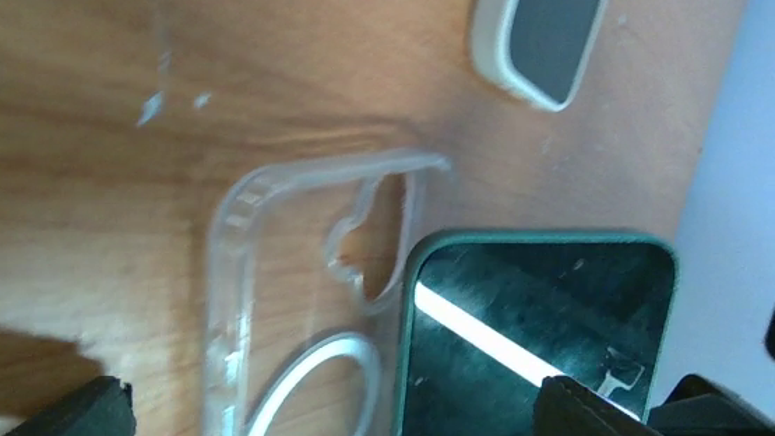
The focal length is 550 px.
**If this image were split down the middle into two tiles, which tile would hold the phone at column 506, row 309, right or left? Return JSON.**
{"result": "right"}

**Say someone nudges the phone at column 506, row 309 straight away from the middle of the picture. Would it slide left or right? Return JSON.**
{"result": "right"}

